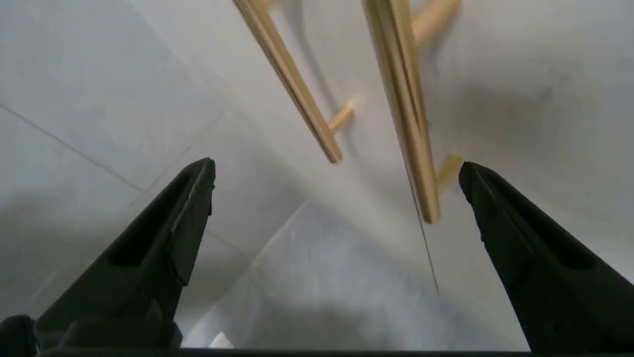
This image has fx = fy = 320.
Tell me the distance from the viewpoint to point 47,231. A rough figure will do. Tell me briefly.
Maybe 49 centimetres.

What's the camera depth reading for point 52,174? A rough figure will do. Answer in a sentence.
I'd estimate 46 centimetres.

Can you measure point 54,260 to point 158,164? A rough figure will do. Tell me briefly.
About 22 centimetres, straight-line.

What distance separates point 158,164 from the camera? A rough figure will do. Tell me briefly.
Looks like 55 centimetres.

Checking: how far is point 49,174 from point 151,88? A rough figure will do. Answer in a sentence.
My estimate is 19 centimetres.

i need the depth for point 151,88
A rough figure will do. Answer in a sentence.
It's 49 centimetres away.

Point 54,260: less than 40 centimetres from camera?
No.

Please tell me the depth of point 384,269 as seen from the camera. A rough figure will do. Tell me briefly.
About 74 centimetres from the camera.

